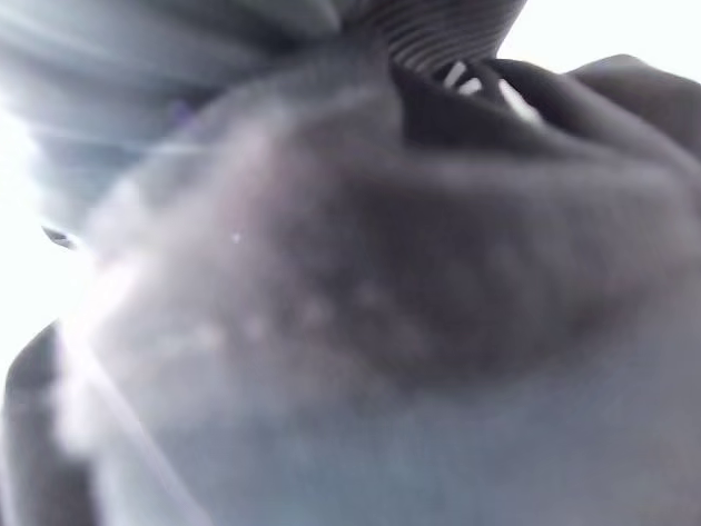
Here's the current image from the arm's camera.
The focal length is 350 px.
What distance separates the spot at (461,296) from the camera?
roughly 8.2 centimetres
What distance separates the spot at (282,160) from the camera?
roughly 8.9 centimetres
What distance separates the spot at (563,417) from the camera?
roughly 8.6 centimetres
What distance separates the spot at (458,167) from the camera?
roughly 11.3 centimetres
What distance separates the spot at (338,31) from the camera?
roughly 9.0 centimetres
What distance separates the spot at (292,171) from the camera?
roughly 8.9 centimetres
